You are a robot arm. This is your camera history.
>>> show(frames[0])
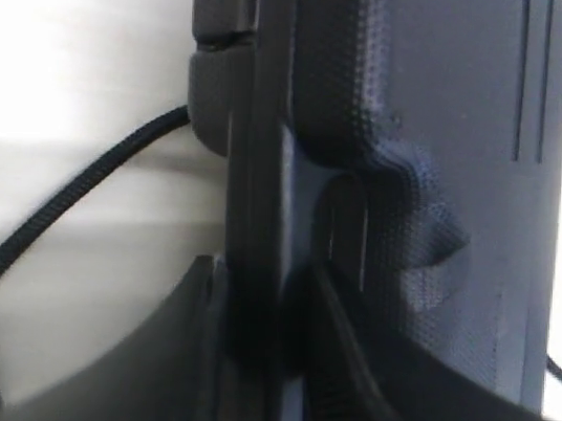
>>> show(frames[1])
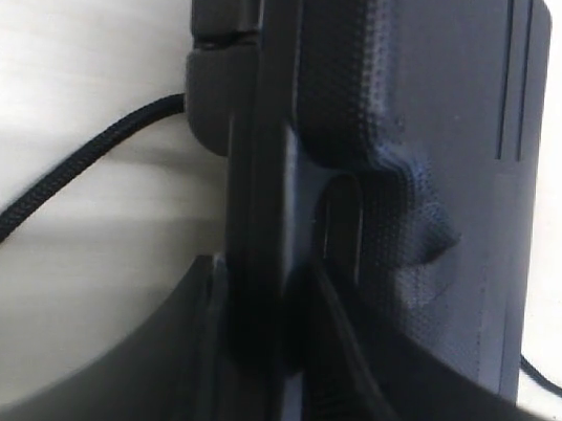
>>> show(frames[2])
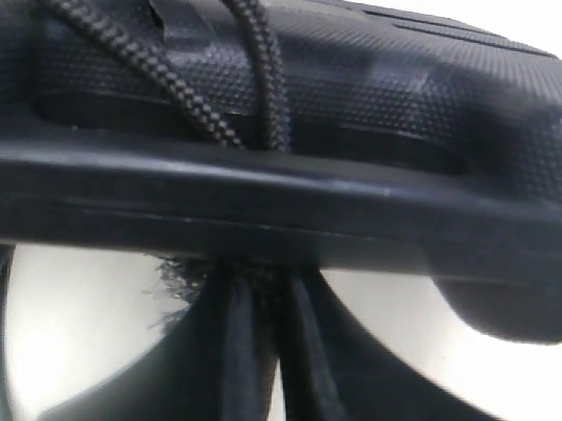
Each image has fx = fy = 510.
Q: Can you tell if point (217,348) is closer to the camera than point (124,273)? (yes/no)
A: yes
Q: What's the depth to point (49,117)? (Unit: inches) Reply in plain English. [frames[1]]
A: The range from the camera to point (49,117) is 8 inches.
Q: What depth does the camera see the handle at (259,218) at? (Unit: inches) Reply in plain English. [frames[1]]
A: The handle at (259,218) has a depth from the camera of 4 inches.
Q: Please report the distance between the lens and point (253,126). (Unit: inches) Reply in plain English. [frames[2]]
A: Relative to the camera, point (253,126) sits at a depth of 4 inches.
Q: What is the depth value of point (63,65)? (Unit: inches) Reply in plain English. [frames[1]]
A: The distance from the camera to point (63,65) is 8 inches.
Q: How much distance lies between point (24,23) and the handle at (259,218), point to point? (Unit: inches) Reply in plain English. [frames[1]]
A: Taking depth into account, point (24,23) and the handle at (259,218) are 5 inches apart.
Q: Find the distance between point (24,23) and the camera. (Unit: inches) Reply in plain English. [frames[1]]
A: In camera coordinates, point (24,23) has a depth of 7 inches.
